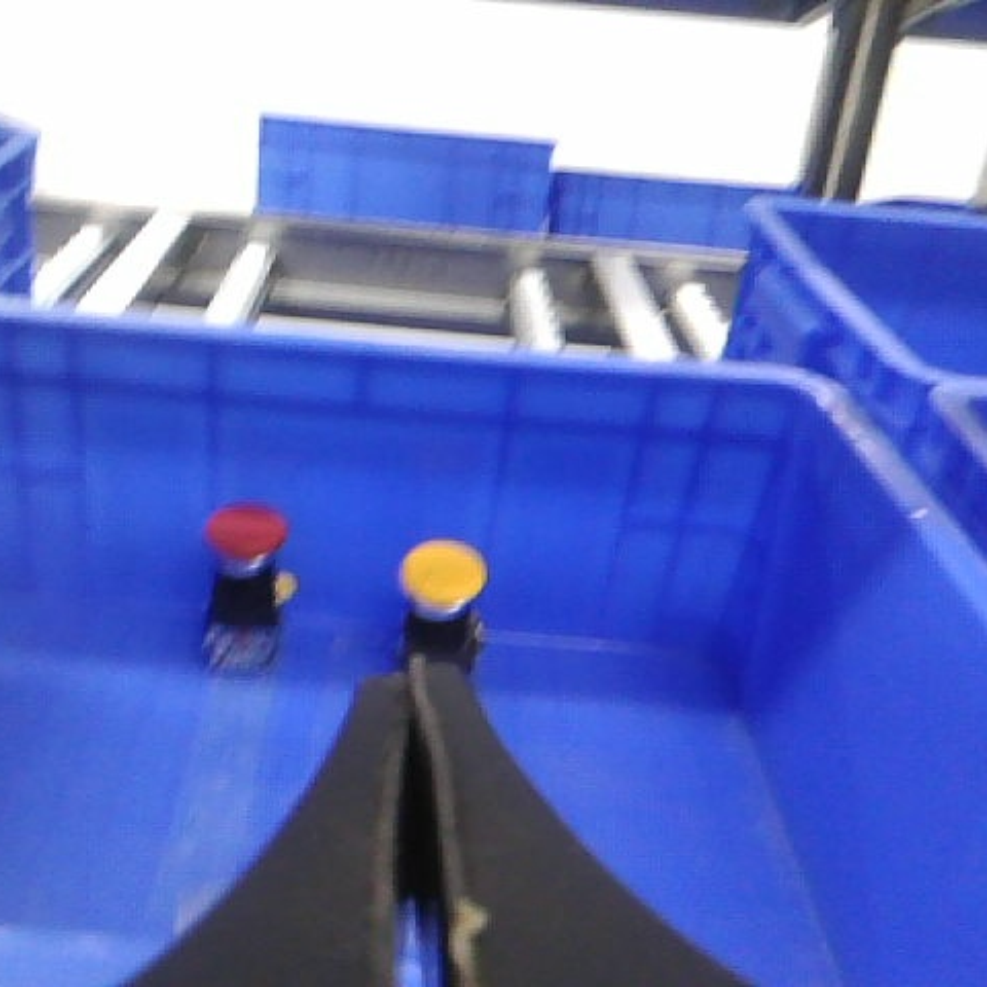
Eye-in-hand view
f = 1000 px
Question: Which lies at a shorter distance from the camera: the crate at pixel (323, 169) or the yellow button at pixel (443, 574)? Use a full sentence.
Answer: Between the crate at pixel (323, 169) and the yellow button at pixel (443, 574), the lens is nearest to the yellow button.

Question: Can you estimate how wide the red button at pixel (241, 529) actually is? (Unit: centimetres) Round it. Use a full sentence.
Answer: Measured across, the red button at pixel (241, 529) comes to 4 centimetres.

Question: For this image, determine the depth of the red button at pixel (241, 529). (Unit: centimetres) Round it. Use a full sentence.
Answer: Along the camera's viewing axis, the red button at pixel (241, 529) is 46 centimetres out.

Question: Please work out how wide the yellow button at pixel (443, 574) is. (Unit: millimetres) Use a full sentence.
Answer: Side to side, the width of the yellow button at pixel (443, 574) is about 37 millimetres.

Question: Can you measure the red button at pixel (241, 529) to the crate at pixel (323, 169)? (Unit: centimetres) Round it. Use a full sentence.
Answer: Measured in 3D, the distance from the red button at pixel (241, 529) to the crate at pixel (323, 169) is 90 centimetres.

